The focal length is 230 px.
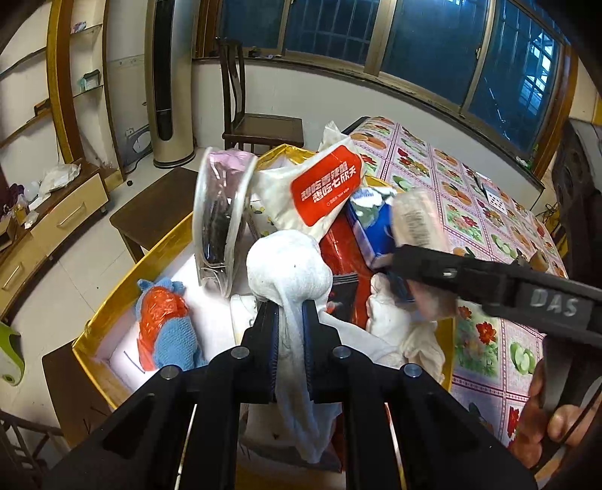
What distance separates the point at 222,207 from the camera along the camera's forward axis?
133 millimetres

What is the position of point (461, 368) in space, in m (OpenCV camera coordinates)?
(0.171, 0.120, 0.160)

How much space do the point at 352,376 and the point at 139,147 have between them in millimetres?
2203

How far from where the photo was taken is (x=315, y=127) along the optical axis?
4.606 feet

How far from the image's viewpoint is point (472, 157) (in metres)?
1.024

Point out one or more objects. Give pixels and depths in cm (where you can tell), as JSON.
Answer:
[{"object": "clear pouch", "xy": [222, 222]}, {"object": "gold box", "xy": [113, 301], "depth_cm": 11.5}, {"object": "blue pack", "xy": [372, 226], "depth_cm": 17.1}, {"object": "wipes pack", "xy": [323, 185], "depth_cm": 16.2}, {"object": "floral tablecloth", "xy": [469, 210], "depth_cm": 37.9}, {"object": "white cloth", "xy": [287, 268], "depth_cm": 10.9}]

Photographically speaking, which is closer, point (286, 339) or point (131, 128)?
point (286, 339)

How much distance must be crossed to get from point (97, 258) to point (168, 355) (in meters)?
1.335

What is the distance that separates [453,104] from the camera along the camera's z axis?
0.963 metres

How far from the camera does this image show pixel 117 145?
127.9 centimetres

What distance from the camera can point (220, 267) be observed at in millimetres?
143

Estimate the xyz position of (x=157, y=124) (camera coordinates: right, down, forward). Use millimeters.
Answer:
(-995, -923, 1358)

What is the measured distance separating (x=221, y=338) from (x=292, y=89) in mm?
1576

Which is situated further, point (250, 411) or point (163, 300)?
point (163, 300)

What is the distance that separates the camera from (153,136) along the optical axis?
1461 millimetres

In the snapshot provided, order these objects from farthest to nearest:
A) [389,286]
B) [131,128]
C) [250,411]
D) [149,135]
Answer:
[149,135]
[131,128]
[389,286]
[250,411]

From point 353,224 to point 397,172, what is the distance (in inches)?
11.52

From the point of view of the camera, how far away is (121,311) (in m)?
0.123
